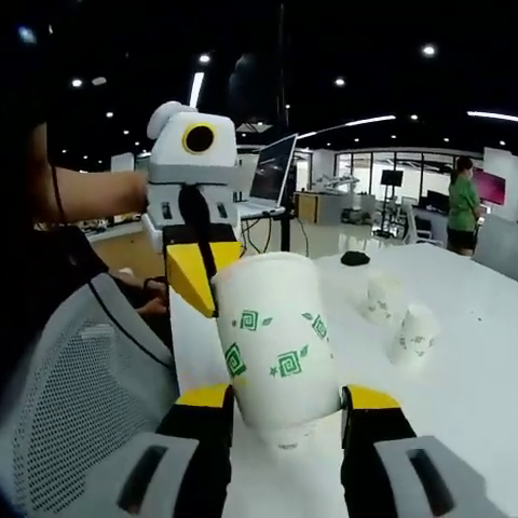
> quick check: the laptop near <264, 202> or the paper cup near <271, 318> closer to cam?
the paper cup
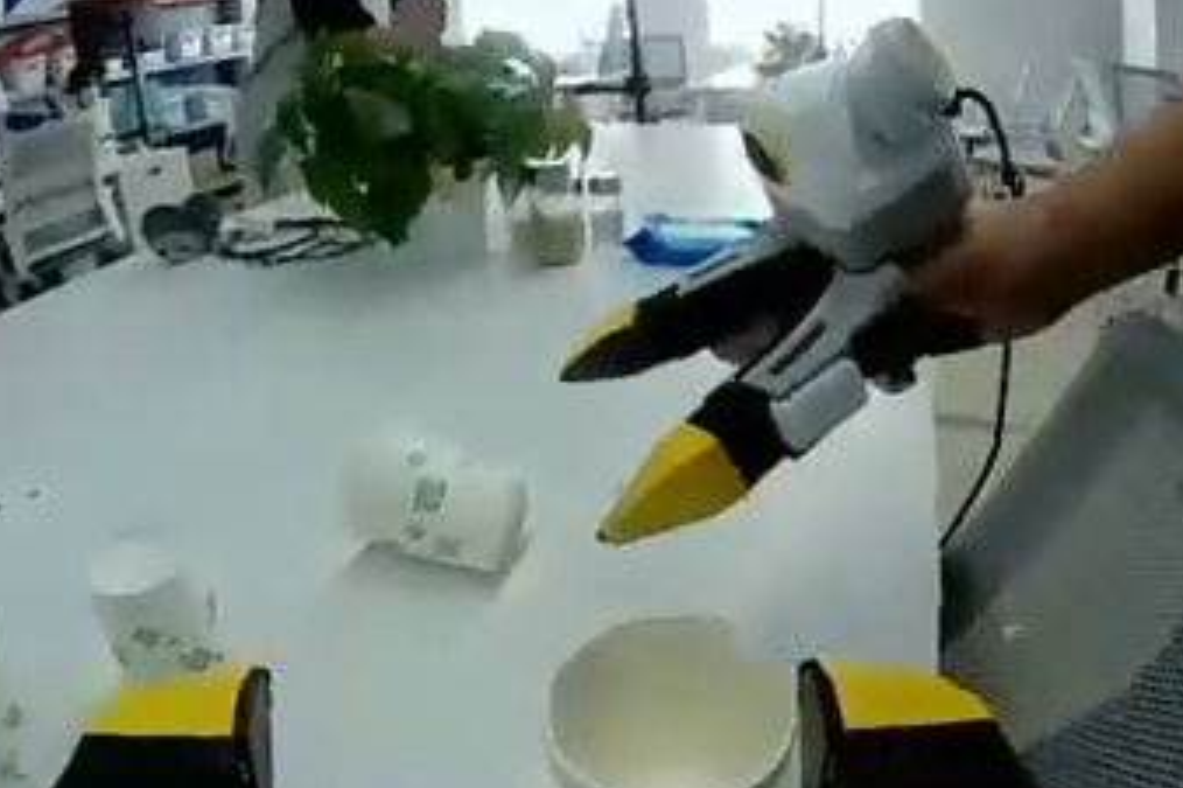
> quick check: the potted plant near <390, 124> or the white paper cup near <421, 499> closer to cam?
the white paper cup
